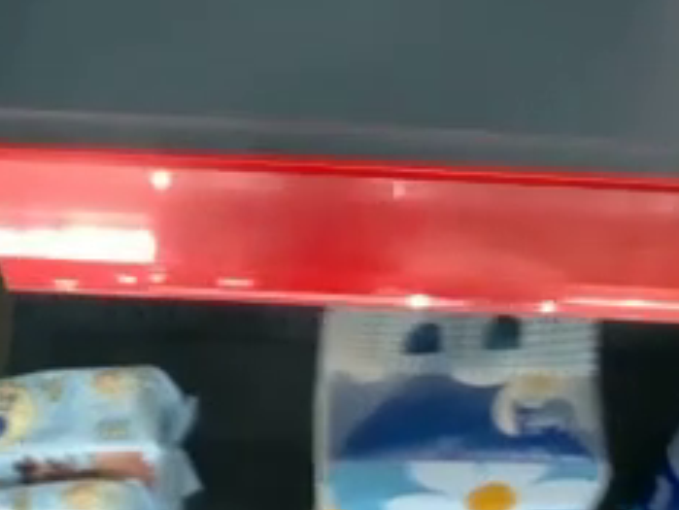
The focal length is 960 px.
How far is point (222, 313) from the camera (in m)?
0.747
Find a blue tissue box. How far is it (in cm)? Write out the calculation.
Position in the image: (458, 421)
Edge pixels: (319, 474), (604, 485)
Size in the image = √((604 − 319)² + (485 − 474)²) = 285 px
Real size ≈ 14.1 cm
Depth = focal length × real size / size in the image = 960 × 14.1 / 285 = 47.5 cm
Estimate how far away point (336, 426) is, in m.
0.470
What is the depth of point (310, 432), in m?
0.714
